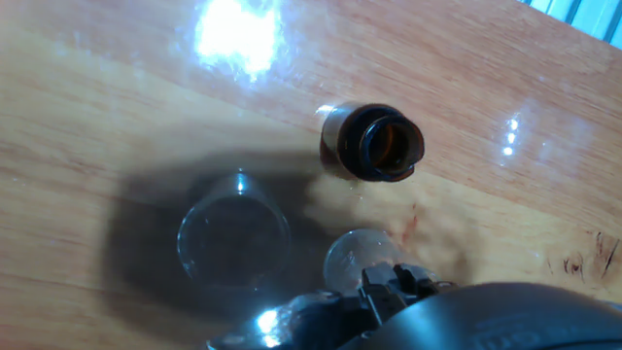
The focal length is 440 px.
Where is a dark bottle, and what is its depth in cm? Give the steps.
Position in the image: (372, 140)
Edge pixels: (371, 180), (374, 104)
Apparent size = √((374 - 371)² + (180 - 104)²) = 76 px
True size ≈ 5.3 cm
Distance = focal length · true size / apparent size = 440 · 5.3 / 76 = 30.7 cm
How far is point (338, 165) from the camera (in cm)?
38.0
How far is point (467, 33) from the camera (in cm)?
37.8
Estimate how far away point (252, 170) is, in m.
0.37
